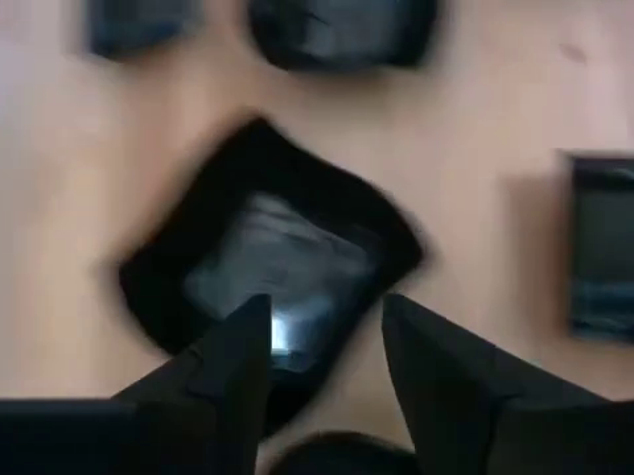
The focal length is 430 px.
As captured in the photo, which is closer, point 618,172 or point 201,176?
point 618,172

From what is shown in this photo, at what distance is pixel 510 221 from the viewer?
15.9 centimetres

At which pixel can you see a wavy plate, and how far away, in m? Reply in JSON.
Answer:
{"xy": [267, 269], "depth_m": 0.168}

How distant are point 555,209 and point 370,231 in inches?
2.59

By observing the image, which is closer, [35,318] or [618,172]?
[618,172]

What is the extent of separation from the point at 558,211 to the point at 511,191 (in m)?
0.02

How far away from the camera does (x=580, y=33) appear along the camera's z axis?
0.17 m

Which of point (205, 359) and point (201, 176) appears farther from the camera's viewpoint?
point (201, 176)

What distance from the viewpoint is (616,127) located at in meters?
0.16

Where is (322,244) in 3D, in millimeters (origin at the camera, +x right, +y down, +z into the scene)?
(2, 3, 167)

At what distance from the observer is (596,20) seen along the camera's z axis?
0.563ft

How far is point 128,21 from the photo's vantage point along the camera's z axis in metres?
0.20

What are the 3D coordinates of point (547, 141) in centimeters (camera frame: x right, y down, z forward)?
(8.5, -3.5, 16.4)

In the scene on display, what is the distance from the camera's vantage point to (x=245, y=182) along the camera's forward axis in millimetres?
178

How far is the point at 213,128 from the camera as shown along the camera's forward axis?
185 millimetres

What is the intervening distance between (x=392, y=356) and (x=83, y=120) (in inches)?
7.14

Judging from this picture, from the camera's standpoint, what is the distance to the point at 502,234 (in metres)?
0.16
